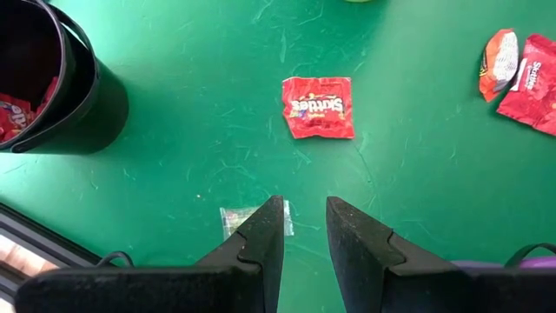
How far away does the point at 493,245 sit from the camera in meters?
0.295

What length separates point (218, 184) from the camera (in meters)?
0.317

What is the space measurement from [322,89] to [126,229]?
273mm

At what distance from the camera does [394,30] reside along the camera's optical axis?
33.3 centimetres

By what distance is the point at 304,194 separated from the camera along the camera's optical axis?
0.311 m

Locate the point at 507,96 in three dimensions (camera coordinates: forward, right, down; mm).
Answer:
(304, 249, -69)

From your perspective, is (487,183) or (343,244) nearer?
(343,244)

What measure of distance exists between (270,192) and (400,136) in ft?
0.518

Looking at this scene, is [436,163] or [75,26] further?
[436,163]

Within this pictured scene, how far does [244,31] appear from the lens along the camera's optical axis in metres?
0.342

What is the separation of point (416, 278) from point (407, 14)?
14.53 inches

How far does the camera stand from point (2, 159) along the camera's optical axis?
13.10 inches

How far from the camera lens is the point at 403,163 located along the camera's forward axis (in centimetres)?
31.1

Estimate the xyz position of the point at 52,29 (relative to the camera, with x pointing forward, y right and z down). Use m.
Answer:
(0.280, -0.229, -0.130)

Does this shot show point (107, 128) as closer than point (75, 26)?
No

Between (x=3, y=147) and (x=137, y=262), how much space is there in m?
0.165

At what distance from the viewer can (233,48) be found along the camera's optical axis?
33.9cm

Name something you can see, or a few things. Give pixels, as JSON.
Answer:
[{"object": "clear-wrapped candy", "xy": [239, 220]}]
